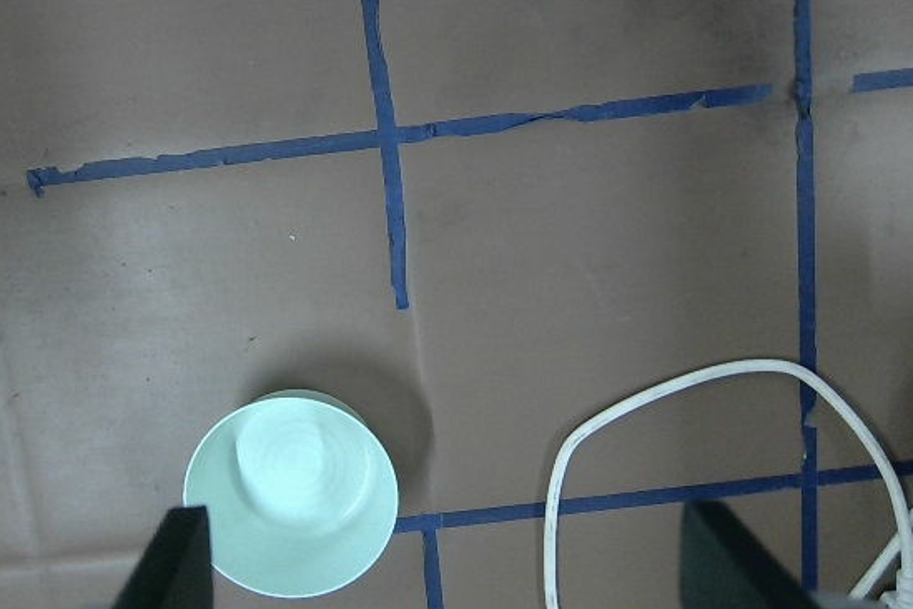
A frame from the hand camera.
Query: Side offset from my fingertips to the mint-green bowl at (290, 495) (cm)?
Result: Left 7.1 centimeters.
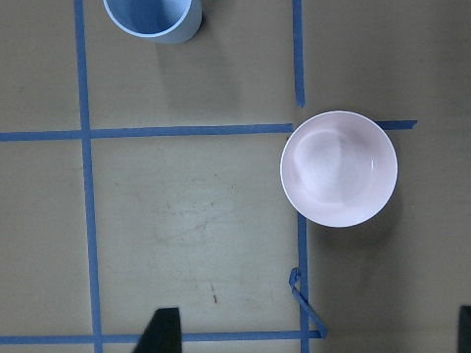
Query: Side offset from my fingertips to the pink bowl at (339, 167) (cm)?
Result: Right 4.6 centimeters.
